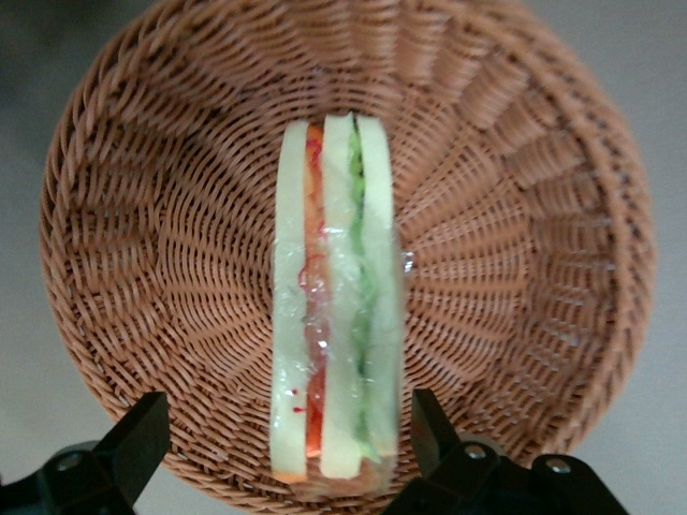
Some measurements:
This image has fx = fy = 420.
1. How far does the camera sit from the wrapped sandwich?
0.152 m
